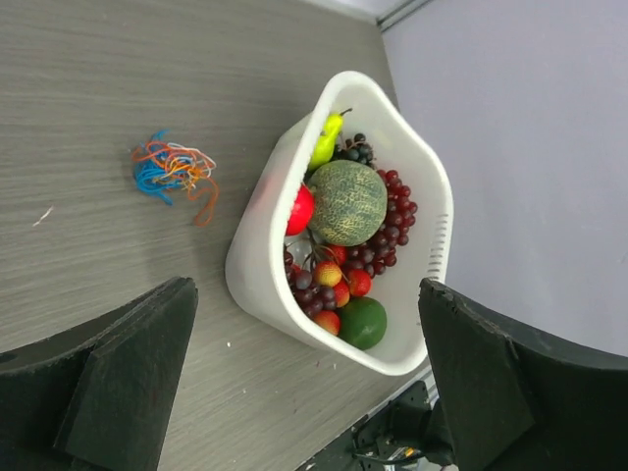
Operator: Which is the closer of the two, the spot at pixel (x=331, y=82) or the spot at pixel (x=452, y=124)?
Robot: The spot at pixel (x=331, y=82).
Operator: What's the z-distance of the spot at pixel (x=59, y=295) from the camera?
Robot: 36.1 centimeters.
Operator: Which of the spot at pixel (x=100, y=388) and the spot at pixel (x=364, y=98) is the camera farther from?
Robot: The spot at pixel (x=364, y=98).
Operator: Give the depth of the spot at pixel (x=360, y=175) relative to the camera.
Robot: 50.6 centimeters.
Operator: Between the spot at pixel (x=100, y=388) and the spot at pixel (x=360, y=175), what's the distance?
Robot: 45.2 centimeters.
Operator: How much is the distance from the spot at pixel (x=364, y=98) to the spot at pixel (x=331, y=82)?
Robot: 9.0 centimeters.
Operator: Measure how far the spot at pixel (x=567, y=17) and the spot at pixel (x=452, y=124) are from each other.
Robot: 24.9 centimeters.
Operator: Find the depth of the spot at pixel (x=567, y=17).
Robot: 63.1 centimeters.
